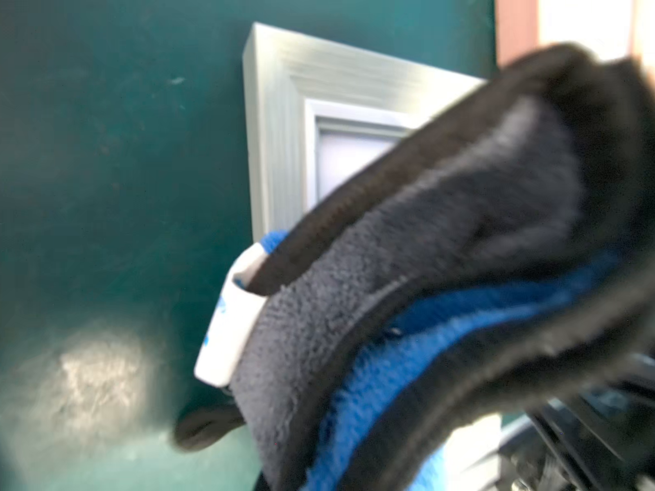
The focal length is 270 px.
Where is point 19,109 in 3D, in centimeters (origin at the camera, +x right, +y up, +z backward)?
(-9.3, 3.8, -7.8)

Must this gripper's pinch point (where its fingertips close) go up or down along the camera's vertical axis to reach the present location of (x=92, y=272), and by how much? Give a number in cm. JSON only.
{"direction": "up", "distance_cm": 4.4}

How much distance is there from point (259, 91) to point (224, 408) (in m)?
0.12

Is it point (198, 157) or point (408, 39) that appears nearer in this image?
point (198, 157)

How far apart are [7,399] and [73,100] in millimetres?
96

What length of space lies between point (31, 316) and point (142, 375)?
0.04 metres

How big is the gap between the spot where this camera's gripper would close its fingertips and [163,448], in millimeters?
71

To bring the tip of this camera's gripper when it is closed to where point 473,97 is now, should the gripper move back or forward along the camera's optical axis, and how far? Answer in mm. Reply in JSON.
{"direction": "back", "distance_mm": 38}

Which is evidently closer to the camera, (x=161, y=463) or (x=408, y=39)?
(x=161, y=463)

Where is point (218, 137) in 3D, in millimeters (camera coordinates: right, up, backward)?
(-42, 38, -103)

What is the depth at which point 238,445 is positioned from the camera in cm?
12.4

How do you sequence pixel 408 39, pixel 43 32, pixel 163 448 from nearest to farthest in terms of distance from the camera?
pixel 43 32 < pixel 163 448 < pixel 408 39

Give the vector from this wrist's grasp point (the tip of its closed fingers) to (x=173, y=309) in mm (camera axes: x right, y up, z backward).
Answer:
(-55, 29, -10)

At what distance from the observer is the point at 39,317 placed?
8.6 centimetres

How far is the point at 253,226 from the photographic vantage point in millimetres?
113

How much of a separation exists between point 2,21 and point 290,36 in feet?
0.27

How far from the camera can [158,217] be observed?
0.321 ft

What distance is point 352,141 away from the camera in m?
0.12

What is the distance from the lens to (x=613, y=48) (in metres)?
0.19

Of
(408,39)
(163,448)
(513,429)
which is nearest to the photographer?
(163,448)

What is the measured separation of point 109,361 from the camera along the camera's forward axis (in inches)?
3.80

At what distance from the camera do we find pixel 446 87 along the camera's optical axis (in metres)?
0.13

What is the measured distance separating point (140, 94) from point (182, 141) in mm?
18

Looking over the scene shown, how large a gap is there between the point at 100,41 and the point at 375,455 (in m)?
0.13

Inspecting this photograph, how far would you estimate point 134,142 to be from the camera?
0.301 ft

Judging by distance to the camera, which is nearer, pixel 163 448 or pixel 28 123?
pixel 28 123

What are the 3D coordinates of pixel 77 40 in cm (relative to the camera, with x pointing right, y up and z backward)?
(-7.8, 6.0, -8.2)
